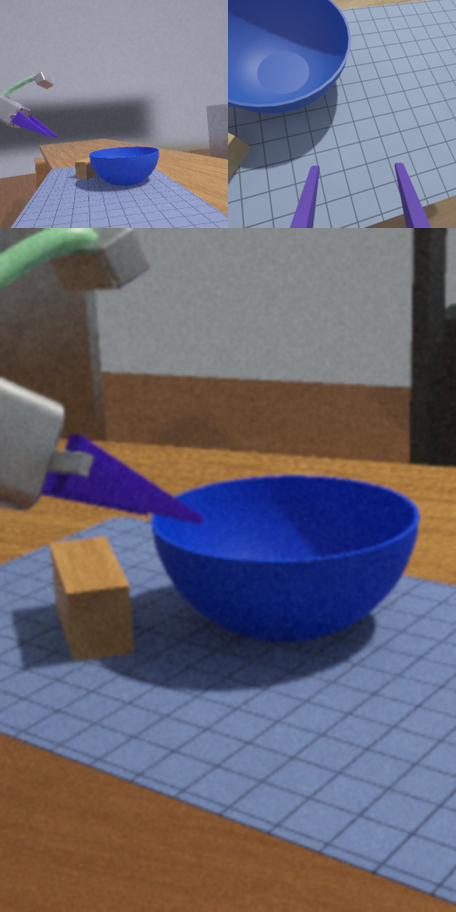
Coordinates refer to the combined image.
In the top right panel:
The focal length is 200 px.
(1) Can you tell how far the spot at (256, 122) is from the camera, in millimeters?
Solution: The spot at (256, 122) sits about 277 millimeters away.
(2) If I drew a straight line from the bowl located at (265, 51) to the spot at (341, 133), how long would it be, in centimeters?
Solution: 17.8 centimeters or so.
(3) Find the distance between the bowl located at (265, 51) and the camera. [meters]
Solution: Around 0.316 meters.
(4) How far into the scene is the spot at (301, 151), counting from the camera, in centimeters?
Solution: I'd estimate 26.6 centimeters.
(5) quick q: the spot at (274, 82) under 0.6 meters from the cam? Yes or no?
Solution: yes
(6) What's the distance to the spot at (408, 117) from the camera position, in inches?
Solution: Estimated at 11.7 inches.
